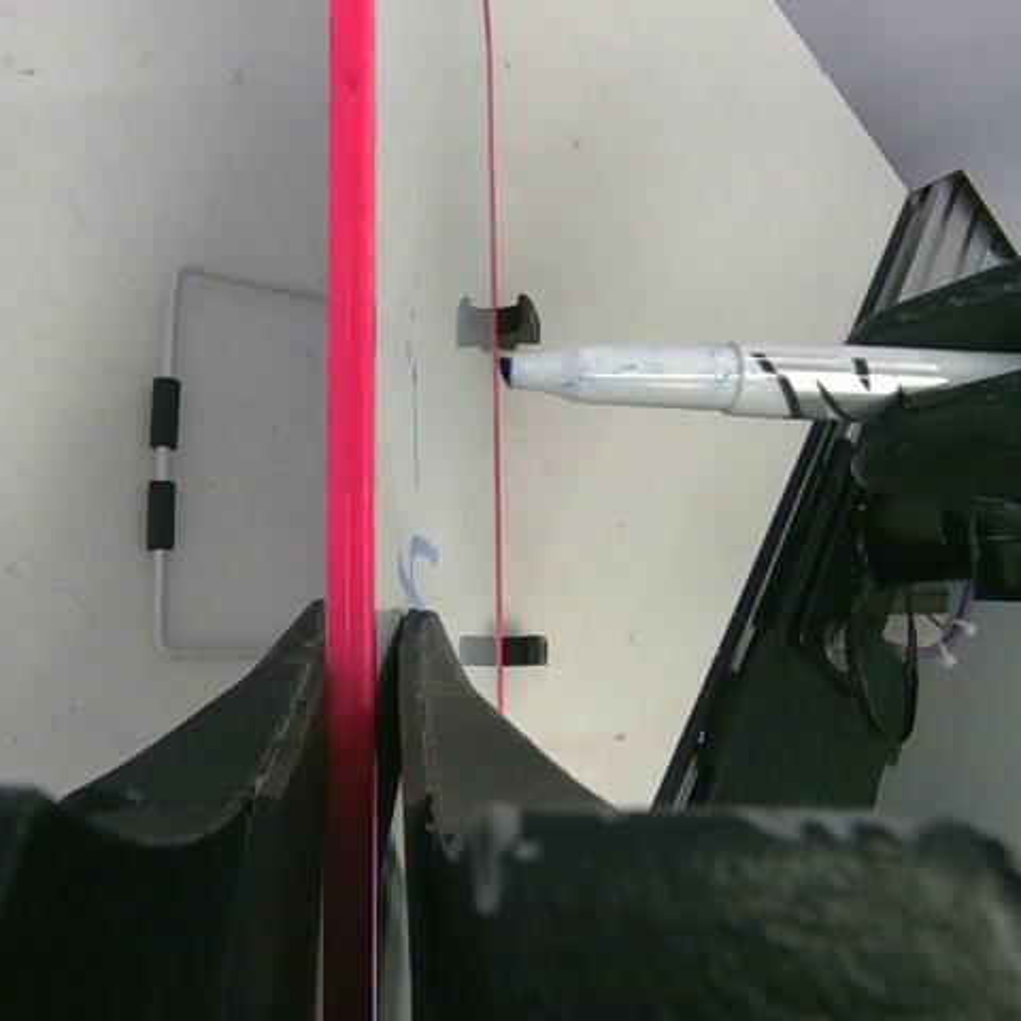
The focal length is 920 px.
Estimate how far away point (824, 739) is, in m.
0.535
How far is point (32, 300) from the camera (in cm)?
33.4
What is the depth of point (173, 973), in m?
0.053
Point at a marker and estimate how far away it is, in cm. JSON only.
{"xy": [843, 383], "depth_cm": 12.1}
